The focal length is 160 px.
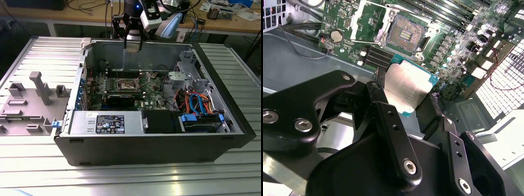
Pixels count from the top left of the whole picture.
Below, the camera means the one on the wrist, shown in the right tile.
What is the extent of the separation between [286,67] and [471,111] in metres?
0.309

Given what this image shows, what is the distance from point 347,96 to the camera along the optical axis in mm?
102

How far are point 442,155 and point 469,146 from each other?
0.095ft

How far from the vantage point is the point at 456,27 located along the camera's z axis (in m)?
0.276

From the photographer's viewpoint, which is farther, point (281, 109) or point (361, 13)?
point (361, 13)

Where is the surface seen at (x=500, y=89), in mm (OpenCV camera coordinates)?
(175, -13, 258)

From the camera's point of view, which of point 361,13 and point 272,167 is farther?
point 361,13

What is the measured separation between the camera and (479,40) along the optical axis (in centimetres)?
28.6

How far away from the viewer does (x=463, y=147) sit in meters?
0.093

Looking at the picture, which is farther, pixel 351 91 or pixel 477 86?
pixel 477 86

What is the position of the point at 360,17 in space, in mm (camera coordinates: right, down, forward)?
(-55, -135, 272)

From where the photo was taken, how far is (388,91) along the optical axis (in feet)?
0.471

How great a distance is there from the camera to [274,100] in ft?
0.217

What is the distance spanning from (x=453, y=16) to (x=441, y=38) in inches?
1.46

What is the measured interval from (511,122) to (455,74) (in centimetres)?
13.9

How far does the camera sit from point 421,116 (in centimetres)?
14.2

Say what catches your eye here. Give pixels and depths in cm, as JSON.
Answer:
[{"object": "cpu", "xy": [407, 87], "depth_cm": 14.2}]

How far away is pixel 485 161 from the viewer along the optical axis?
0.094m
